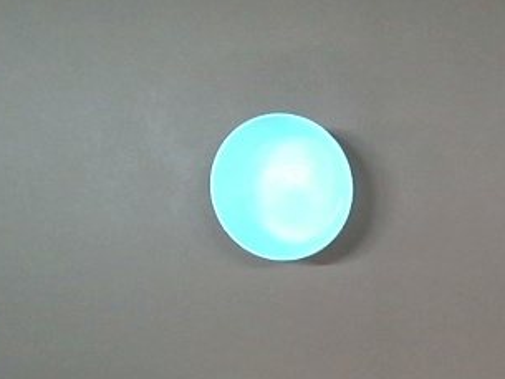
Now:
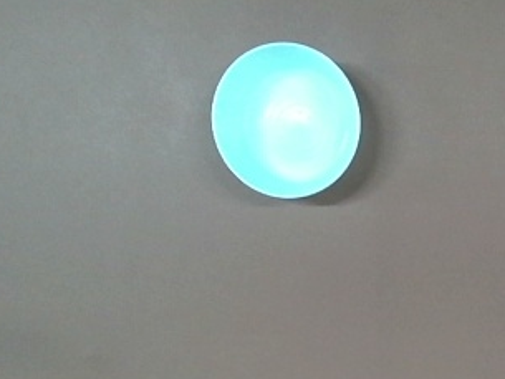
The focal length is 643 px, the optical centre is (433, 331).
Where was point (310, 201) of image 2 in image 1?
[307, 261]
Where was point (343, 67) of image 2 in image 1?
[335, 133]
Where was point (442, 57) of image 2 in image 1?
[431, 119]
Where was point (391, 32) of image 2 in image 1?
[381, 98]
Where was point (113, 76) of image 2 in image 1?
[117, 150]
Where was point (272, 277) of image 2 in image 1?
[273, 336]
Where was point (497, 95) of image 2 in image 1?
[486, 153]
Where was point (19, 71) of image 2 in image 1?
[29, 149]
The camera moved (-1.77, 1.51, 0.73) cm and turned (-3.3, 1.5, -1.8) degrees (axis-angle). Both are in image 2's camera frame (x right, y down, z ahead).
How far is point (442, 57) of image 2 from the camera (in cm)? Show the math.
Same point in image 1: (431, 119)
Lens distortion: small
Corrected for the turn = (431, 119) rotated by (3.3, -1.5, 1.8) degrees = (421, 77)
Shift in x = 421 - 442 = -21 px
Pixels from centre = 421 - 433 = -12 px
Depth = (focal length * move right - pixels from centre * move ahead) / shift = (643 * (-1.77) - (-12) * 0.73) / (-21) = (-1138.11 - (-8.76)) / (-21) = -1129.35 / (-21) = 53.8 cm
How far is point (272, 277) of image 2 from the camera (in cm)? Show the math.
Same point in image 1: (273, 336)
Lens distortion: small
Corrected for the turn = (273, 336) rotated by (3.3, -1.5, 1.8) degrees = (255, 294)
Shift in x = 255 - 272 = -17 px
Pixels from centre = 255 - 433 = -178 px
Depth = (focal length * move right - pixels from centre * move ahead) / shift = (643 * (-1.77) - (-178) * 0.73) / (-17) = (-1138.11 - (-129.94)) / (-17) = -1008.17 / (-17) = 59.3 cm
